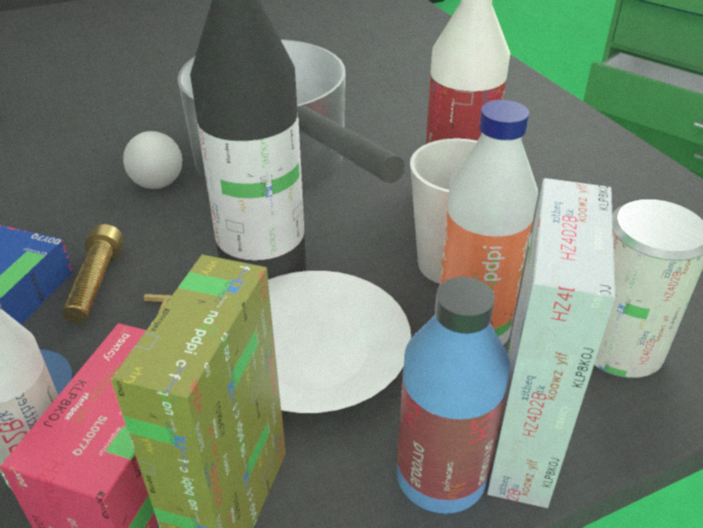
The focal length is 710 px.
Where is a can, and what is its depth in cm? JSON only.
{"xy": [649, 284], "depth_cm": 47.0}
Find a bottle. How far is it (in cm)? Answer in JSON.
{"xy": [452, 399], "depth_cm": 37.7}
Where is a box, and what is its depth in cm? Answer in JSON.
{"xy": [554, 337], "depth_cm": 35.8}
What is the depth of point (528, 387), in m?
0.386
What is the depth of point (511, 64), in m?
0.960
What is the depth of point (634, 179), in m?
0.741
